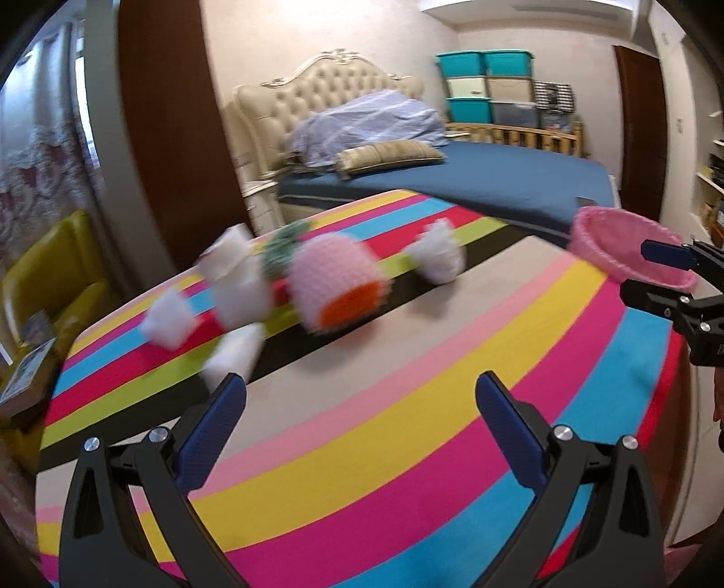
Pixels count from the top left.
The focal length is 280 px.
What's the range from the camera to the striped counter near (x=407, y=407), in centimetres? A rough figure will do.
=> Estimated at 18 centimetres.
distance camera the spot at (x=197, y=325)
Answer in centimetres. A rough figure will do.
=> I'd say 30 centimetres.
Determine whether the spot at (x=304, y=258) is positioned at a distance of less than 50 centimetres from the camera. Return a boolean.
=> true
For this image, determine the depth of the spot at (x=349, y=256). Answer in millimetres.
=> Roughly 240 millimetres.
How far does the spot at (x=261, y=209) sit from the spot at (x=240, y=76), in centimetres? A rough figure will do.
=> 110 centimetres
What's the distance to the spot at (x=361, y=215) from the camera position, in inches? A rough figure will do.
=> 19 inches.
